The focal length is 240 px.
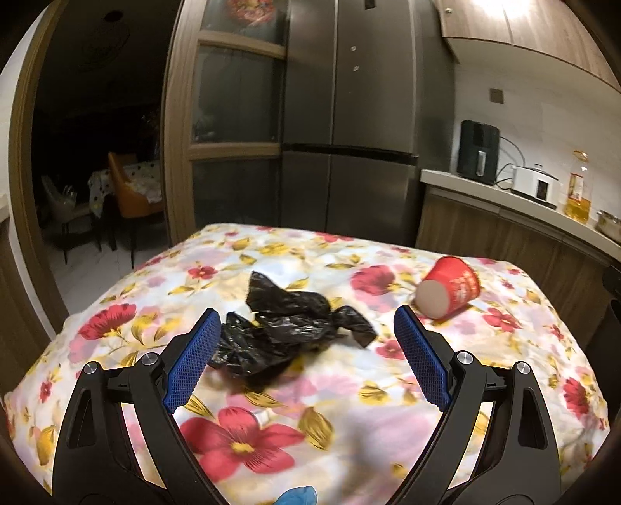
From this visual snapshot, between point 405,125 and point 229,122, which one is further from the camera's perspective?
point 229,122

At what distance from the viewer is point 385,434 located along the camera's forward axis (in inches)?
4.90

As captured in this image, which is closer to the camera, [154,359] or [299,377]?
[154,359]

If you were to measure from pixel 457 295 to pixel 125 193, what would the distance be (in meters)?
1.84

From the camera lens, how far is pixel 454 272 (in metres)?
0.26

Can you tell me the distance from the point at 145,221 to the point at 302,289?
2.56 metres

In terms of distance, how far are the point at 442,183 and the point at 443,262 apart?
633mm

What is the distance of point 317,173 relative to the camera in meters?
1.05

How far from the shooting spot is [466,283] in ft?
0.82

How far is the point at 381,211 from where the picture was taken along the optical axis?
871mm

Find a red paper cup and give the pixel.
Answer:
(450, 288)

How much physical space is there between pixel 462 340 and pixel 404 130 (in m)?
0.73

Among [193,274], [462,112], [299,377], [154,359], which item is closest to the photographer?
[154,359]

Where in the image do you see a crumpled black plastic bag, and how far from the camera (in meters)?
(287,334), 0.163 meters

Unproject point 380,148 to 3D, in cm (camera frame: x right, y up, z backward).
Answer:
(27.0, 36.8, -79.5)

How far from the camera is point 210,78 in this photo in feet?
2.75

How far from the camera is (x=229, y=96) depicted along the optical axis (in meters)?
0.96

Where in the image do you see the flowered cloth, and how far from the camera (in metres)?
(311, 389), 0.168 metres

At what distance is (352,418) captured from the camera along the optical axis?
138 mm

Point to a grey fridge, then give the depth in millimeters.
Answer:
[349, 117], 840 millimeters

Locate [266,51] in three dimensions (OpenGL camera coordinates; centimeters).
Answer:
(-22.1, 104.2, -92.2)
